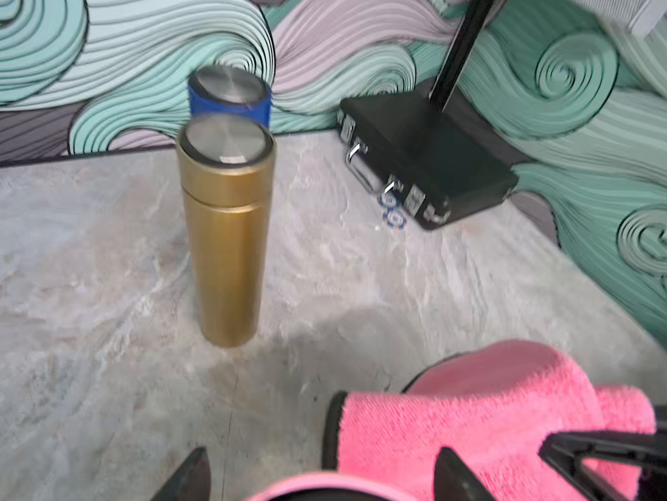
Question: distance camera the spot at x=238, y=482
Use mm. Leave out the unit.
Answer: 282

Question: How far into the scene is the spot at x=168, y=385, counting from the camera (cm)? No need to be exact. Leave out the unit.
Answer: 32

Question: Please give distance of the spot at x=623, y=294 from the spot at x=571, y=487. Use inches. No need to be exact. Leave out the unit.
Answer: 25

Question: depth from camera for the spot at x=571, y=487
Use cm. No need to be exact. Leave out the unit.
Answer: 14

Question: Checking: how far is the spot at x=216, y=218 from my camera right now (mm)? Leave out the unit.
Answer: 225

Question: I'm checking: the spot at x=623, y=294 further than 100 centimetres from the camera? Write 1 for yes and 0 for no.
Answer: 0

